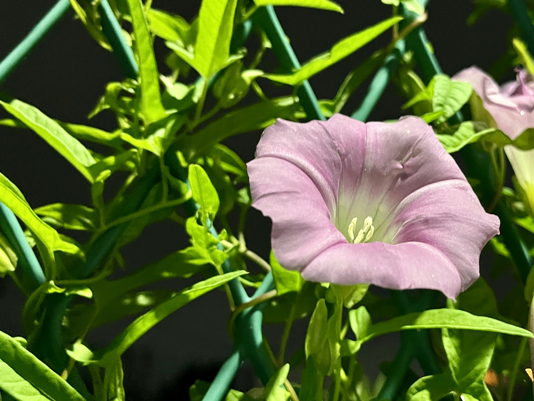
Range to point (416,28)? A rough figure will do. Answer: Approx. 20 centimeters.
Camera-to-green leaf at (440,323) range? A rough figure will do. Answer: Approx. 15 centimeters.
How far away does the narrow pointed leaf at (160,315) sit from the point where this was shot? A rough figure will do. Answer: Approx. 15 centimeters.
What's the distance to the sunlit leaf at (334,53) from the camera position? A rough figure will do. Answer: Approx. 18 centimeters.
